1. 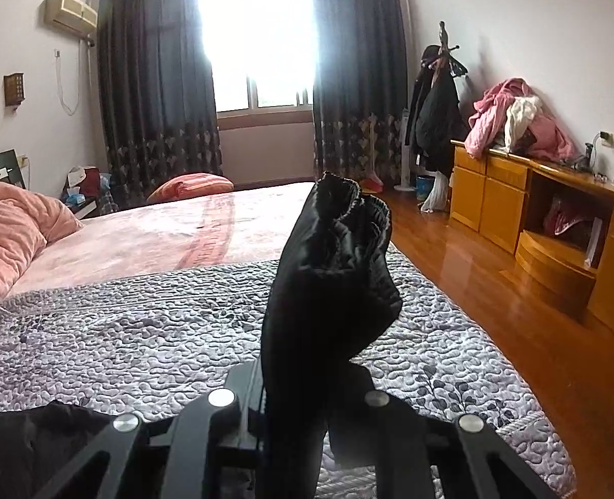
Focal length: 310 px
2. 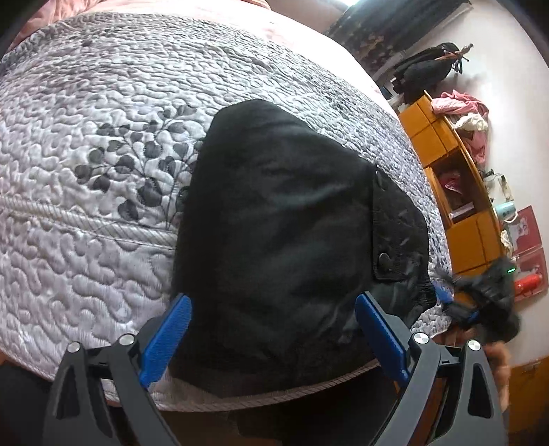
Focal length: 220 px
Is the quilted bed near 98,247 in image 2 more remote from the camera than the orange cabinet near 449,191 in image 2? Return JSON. {"result": false}
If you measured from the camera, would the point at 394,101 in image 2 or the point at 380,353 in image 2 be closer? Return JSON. {"result": "point at 380,353 in image 2"}
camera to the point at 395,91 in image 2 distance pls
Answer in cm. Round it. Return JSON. {"result_cm": 206}
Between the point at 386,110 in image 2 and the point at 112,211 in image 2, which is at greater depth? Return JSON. {"result": "point at 386,110 in image 2"}
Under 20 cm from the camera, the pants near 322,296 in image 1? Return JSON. {"result": true}
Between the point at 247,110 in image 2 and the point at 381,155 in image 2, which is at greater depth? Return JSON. {"result": "point at 381,155 in image 2"}
